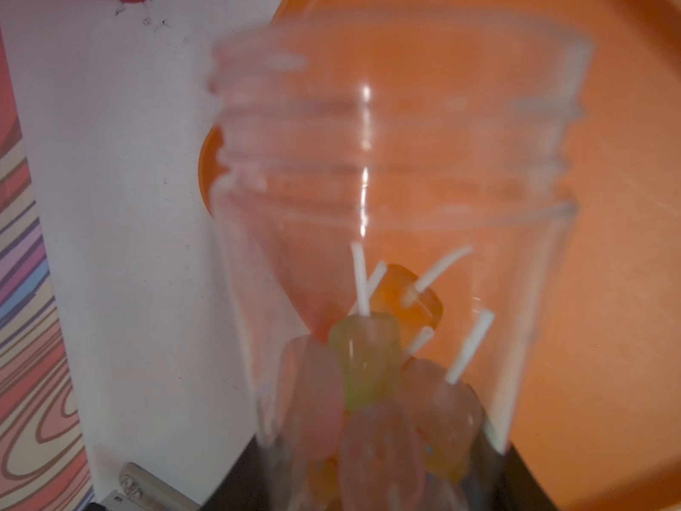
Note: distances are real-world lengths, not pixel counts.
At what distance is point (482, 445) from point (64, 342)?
425mm

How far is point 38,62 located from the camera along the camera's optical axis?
258mm

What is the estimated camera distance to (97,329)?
30.3cm

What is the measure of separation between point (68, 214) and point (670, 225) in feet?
1.421

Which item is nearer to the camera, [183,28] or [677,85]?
[677,85]

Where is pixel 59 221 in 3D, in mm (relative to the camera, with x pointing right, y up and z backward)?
(-268, 31, -292)

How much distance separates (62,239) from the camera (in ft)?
0.969

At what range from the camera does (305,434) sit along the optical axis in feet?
0.237

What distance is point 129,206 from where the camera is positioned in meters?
0.250

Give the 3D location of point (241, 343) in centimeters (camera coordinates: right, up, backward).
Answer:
(-7.6, -6.5, -23.1)

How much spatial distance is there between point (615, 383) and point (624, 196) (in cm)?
8.7

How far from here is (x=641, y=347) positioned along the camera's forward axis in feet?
0.422

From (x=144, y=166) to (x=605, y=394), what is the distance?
13.10 inches

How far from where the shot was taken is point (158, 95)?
21.6cm

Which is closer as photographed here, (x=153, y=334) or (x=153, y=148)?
(x=153, y=148)

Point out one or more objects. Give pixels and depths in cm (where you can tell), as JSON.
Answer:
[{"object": "jar", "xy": [390, 176]}, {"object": "tray", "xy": [656, 221], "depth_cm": 11.7}, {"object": "candies", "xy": [364, 363]}]

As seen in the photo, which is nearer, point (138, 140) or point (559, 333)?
point (559, 333)

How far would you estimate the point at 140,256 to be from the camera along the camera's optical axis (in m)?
0.257
